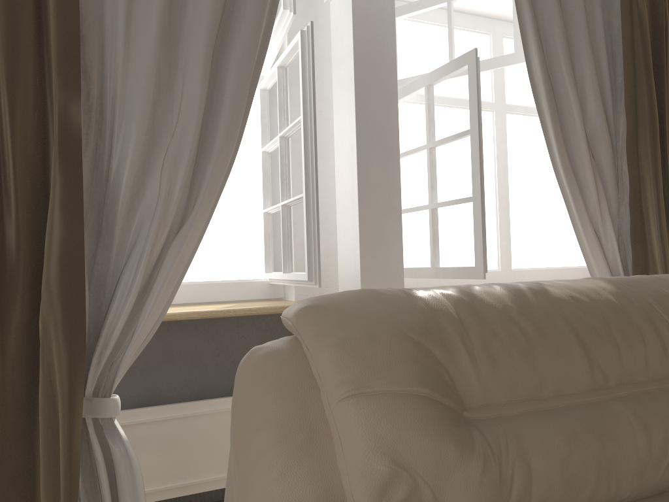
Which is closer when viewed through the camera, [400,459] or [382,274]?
[400,459]

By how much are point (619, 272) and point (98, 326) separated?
1.98 meters

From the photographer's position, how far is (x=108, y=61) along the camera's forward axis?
1.58 metres

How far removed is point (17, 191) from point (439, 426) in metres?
1.14

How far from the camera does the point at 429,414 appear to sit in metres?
1.00

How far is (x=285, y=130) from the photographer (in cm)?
220

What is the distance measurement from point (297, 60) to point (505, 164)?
1.34 meters

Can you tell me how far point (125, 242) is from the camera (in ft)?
5.33

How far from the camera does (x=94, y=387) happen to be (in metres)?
1.55

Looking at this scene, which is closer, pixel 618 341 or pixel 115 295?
pixel 618 341

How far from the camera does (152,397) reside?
228cm

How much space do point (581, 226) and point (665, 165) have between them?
0.45 metres

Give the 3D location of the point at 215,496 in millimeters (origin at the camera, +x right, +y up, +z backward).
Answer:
(-484, -1002, -2366)

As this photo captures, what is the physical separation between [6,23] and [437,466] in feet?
4.58

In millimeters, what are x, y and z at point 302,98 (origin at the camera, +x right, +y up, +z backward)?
(-109, 525, -1993)

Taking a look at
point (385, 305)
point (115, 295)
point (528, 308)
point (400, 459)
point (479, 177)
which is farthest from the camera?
point (479, 177)

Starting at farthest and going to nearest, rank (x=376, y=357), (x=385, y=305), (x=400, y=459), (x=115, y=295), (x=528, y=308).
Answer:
(x=115, y=295), (x=528, y=308), (x=385, y=305), (x=376, y=357), (x=400, y=459)

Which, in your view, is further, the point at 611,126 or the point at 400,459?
the point at 611,126

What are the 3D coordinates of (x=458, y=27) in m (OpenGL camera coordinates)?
(0.67, 1.20, -3.13)

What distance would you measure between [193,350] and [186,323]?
11 centimetres

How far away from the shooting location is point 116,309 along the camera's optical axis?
1556 millimetres

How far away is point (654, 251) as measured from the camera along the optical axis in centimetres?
234

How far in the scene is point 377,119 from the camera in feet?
7.66
